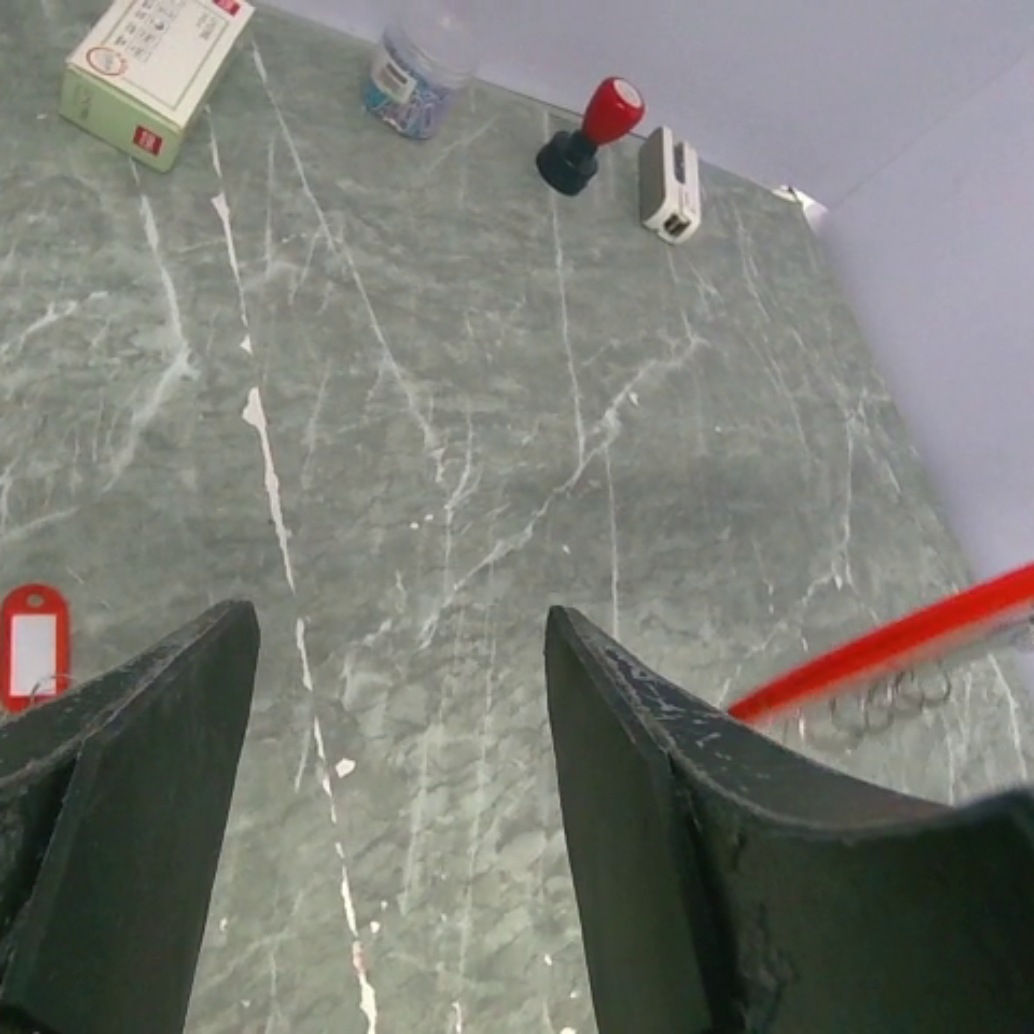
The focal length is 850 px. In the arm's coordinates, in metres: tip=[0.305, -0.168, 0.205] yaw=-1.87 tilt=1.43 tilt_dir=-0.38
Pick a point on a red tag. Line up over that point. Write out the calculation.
Red tag: pixel (35, 619)
Spot straight below the gripper: (156, 821)
Offset right in the image ≈ -0.056 m
Offset up in the image ≈ 0.061 m
Image right, in the arm's axes = (cos(yaw), sin(yaw)) = (cos(-1.87), sin(-1.87)) = (-0.295, -0.956)
Image up, in the arm's axes = (-sin(yaw), cos(yaw)) = (0.956, -0.295)
Move = offset right · image right + offset up · image up = -0.056 · (-0.295, -0.956) + 0.061 · (0.956, -0.295) = (0.075, 0.036) m
Goal = tip + move = (0.305, -0.168) + (0.075, 0.036) = (0.380, -0.132) m
Length of the move = √(0.075² + 0.036²) = 0.083 m
Lined up already (within 0.02 m)? 0.083 ≥ 0.02, so no
